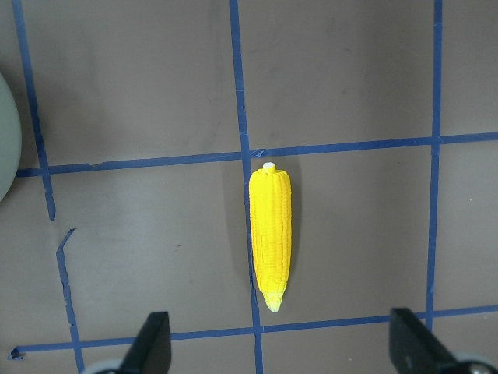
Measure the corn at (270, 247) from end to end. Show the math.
Actual size ~ 18.6 cm
Opposite edges: (269, 163), (272, 310)
Apparent size = sqrt((272 - 269)**2 + (310 - 163)**2) = 147 px
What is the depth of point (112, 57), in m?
0.416
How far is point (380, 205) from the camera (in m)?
0.462
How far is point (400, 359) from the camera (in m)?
0.135
